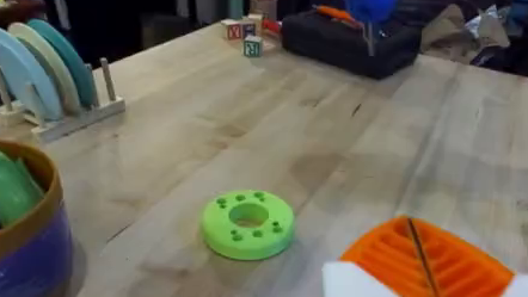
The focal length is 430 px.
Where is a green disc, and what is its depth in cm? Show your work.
Pixel: (247, 222)
Edges: (202, 225), (294, 225)
Size in pixels = 294 - 202 = 92 px
True size ≈ 8.5 cm
Distance from the camera = focal length × true size / size in pixels = 430 × 8.5 / 92 = 39.7 cm
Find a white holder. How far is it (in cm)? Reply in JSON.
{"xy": [53, 130], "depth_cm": 53.0}
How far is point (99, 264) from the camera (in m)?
0.379
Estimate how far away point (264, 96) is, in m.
0.687
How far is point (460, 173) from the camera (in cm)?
55.2
